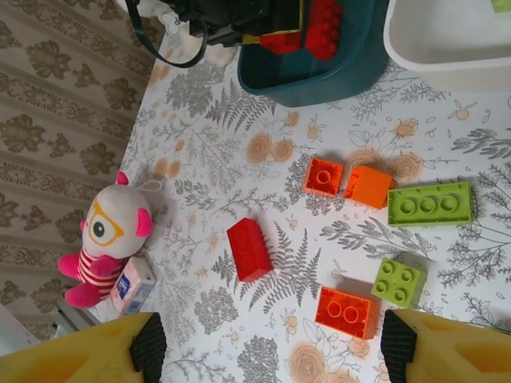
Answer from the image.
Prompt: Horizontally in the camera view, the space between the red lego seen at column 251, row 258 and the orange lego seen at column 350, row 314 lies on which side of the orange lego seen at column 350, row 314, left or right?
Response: Left.

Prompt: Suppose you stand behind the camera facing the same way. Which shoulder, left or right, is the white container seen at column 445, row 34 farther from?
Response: Left.

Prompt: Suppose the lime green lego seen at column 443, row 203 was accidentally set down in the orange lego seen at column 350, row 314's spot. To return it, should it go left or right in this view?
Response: Right.

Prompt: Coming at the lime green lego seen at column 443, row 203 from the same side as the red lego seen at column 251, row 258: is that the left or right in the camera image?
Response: Left.

